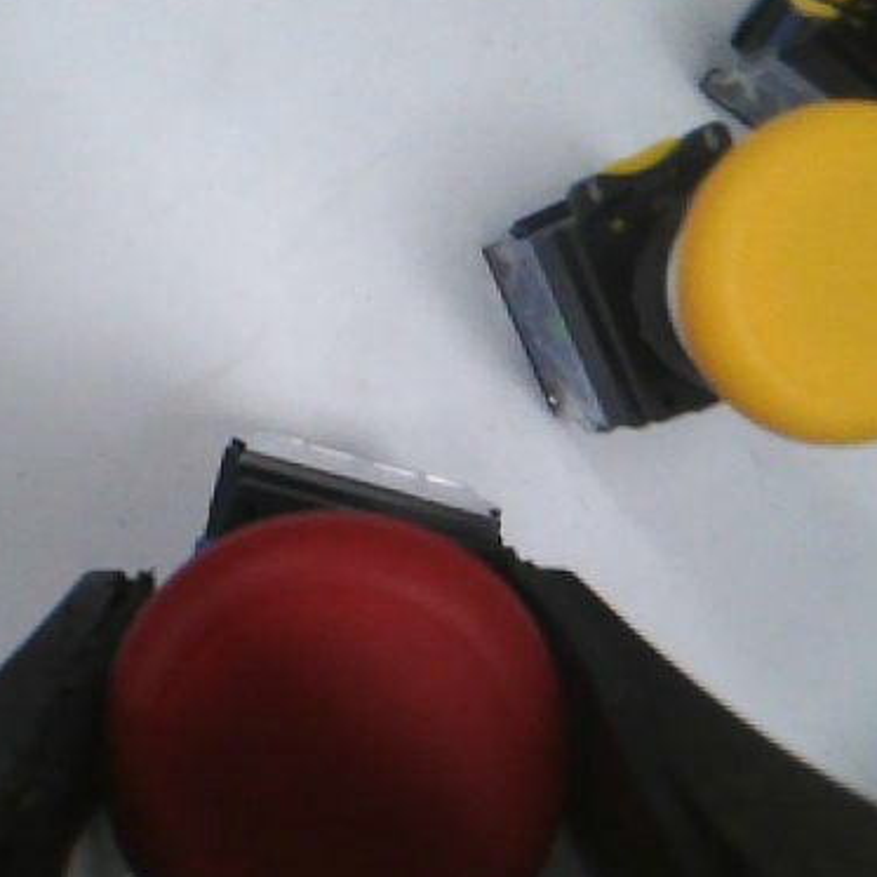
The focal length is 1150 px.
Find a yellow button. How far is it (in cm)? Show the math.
Pixel: (842, 264)
Endpoints: (842, 102), (842, 440)
Span in the image = 440 - 102 = 338 px
Physical span ≈ 3.6 cm
Depth = focal length * physical span / span in the image = 1150 * 3.6 / 338 = 12.2 cm
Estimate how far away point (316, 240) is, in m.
0.192
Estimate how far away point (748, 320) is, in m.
0.122
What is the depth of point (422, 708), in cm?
9.3
